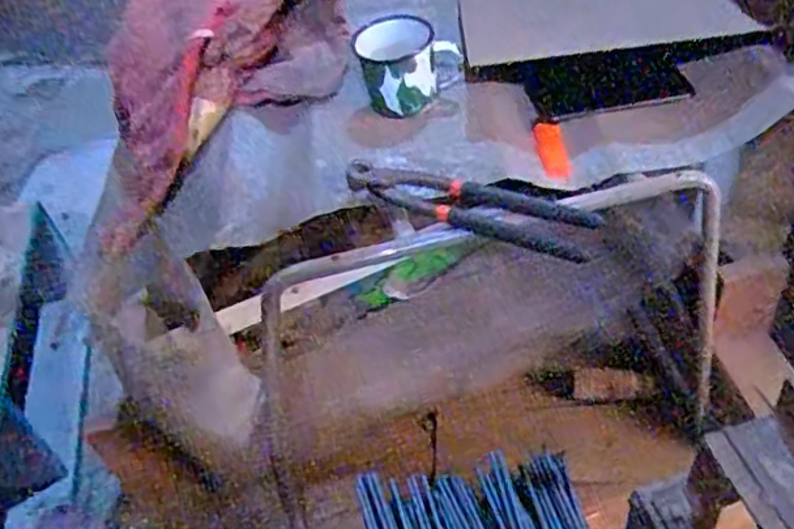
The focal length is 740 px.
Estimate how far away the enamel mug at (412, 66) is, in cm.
71.8
